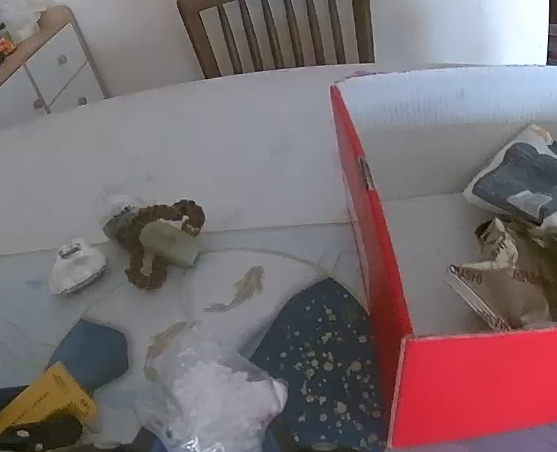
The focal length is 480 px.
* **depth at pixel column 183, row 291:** 34.8 cm
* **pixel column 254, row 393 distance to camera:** 13.2 cm
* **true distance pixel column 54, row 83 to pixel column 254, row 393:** 114.8 cm
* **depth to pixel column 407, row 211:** 36.6 cm
